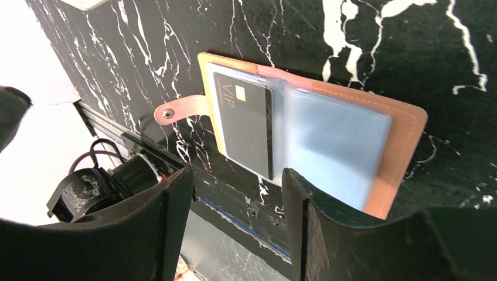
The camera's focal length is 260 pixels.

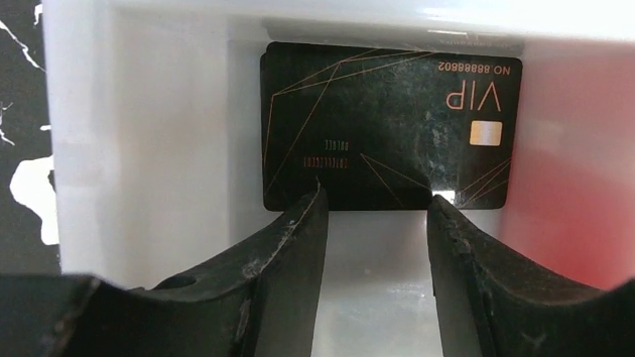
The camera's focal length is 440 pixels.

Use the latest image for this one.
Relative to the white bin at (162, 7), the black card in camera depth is farther.
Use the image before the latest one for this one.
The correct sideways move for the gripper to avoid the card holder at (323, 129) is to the left.
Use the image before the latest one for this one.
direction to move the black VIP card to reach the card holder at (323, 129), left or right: right
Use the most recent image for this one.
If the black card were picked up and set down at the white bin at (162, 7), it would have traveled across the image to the left.
